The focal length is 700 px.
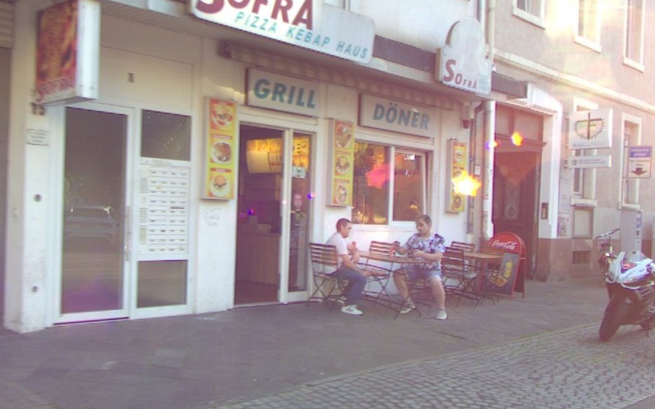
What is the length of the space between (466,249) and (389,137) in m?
2.33

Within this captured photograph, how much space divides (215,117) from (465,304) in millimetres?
5049

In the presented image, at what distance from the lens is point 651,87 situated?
2058cm

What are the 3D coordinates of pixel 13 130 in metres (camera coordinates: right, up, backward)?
(-3.24, 0.75, -6.87)

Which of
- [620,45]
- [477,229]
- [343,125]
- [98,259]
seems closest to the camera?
[98,259]

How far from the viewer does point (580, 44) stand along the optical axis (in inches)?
678

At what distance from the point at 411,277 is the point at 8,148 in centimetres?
585

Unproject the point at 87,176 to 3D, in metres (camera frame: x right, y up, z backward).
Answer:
(-3.37, 0.38, -9.56)

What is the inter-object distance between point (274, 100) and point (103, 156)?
8.46 ft

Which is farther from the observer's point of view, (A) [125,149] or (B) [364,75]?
(B) [364,75]

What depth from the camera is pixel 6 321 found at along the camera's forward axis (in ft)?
22.4

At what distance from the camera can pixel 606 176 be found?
18270 mm

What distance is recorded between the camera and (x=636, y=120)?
66.3 ft

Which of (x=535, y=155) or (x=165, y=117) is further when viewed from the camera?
(x=535, y=155)

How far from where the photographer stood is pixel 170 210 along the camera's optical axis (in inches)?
324

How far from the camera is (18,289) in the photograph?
6760 mm

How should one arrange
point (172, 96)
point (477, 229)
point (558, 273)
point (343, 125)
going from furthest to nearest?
point (558, 273), point (477, 229), point (343, 125), point (172, 96)

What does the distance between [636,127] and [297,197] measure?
13.2 metres

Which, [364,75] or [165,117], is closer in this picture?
[165,117]

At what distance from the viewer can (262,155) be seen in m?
15.0

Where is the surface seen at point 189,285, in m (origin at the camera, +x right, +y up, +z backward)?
(-1.68, -0.95, -8.41)

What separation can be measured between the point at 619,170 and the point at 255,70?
12601 mm

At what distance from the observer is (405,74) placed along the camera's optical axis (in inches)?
443
